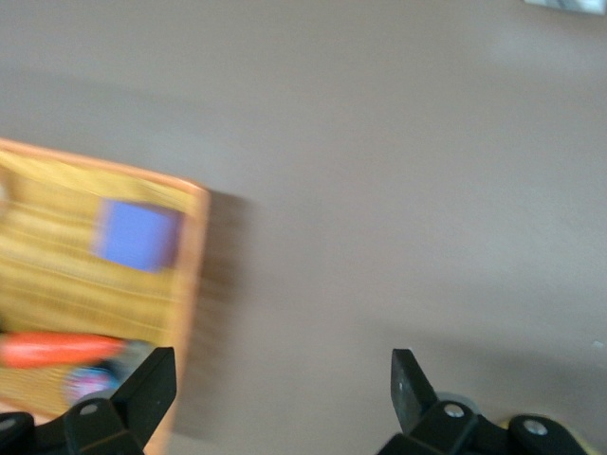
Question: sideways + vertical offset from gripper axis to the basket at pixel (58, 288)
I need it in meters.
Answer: Left by 0.290 meters, then down by 0.031 meters.

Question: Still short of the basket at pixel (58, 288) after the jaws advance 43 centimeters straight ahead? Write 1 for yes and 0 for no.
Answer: 0

